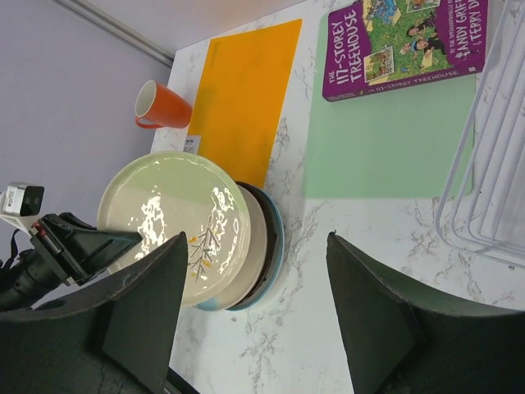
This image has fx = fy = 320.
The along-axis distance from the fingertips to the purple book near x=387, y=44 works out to 33cm.
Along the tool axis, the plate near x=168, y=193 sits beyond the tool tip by 21cm.
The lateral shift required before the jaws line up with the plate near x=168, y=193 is 12cm to the left.
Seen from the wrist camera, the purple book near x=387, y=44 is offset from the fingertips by 17cm to the right.
